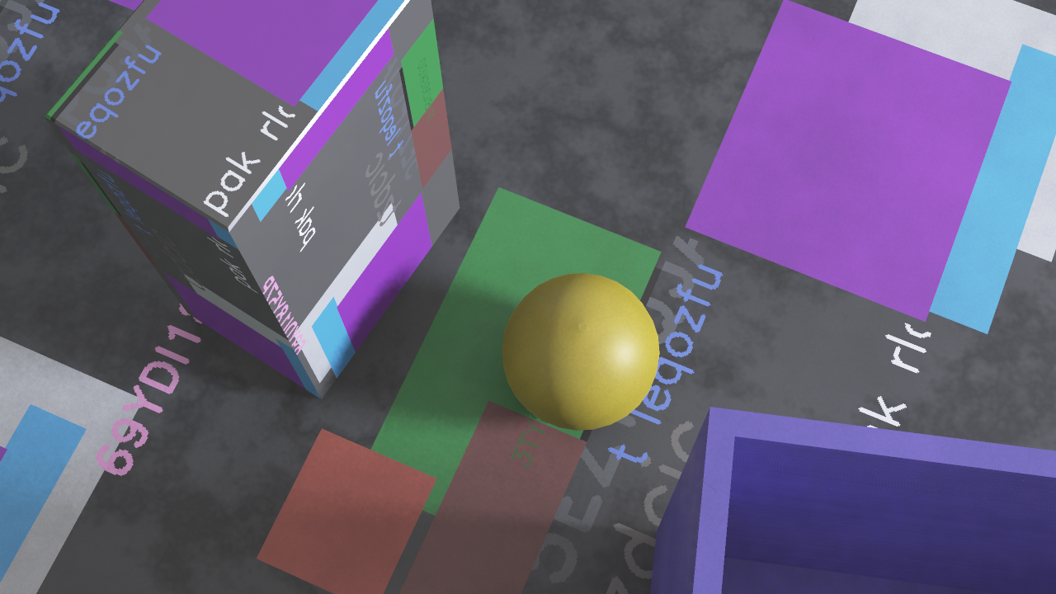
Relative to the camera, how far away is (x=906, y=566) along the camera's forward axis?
0.466 m

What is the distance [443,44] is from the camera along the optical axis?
0.573 meters

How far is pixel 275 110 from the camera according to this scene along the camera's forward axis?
0.378 m

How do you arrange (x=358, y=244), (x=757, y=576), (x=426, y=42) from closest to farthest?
(x=426, y=42), (x=358, y=244), (x=757, y=576)

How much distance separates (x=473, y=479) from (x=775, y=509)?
13.6cm

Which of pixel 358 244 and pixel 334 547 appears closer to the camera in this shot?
pixel 358 244

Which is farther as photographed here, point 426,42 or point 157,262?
point 157,262

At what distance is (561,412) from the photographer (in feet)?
1.568

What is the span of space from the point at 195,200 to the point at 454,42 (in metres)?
0.227

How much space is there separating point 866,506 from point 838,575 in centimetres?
11.1

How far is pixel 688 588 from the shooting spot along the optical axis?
1.116 ft

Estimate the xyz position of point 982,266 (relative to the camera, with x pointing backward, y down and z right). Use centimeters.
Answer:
(-53.7, -1.2, 17.8)

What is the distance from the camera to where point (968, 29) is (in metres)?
0.573

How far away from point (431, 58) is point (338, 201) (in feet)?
0.176

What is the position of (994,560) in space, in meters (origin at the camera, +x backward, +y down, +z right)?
(-0.437, 0.084, 0.149)

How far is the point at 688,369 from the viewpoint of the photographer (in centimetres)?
52.4

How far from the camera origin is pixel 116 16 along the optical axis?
57.9cm

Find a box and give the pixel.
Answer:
[272, 162]
